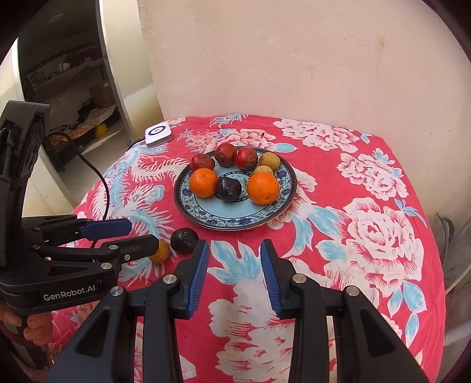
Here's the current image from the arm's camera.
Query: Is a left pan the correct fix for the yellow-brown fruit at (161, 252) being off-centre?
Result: yes
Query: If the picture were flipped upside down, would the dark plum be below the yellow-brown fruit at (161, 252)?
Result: yes
